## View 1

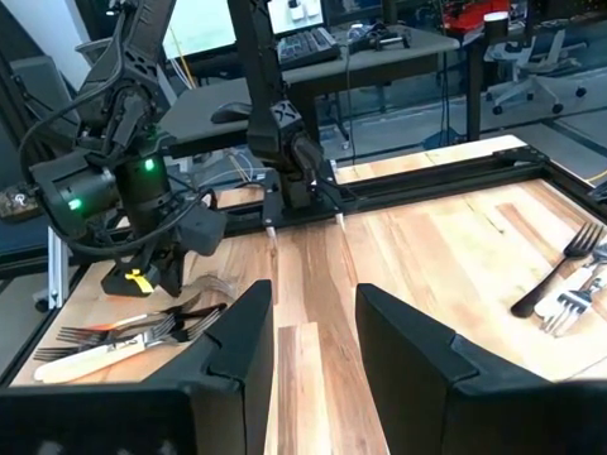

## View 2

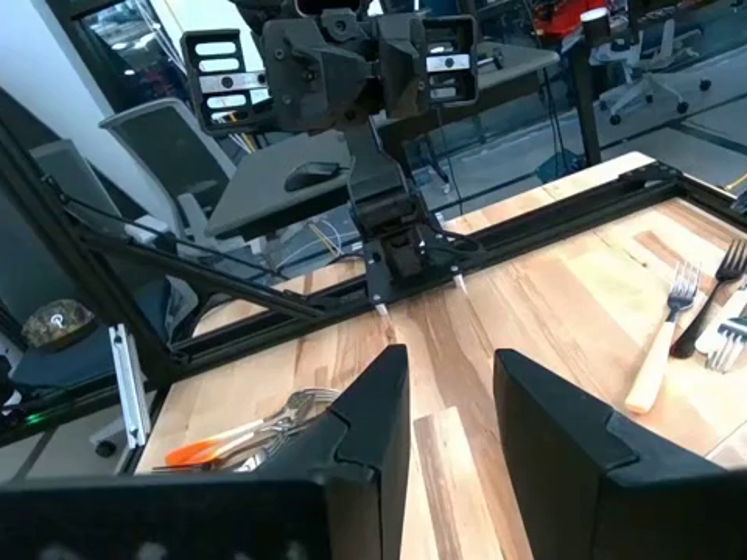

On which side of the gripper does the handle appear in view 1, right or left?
Left.
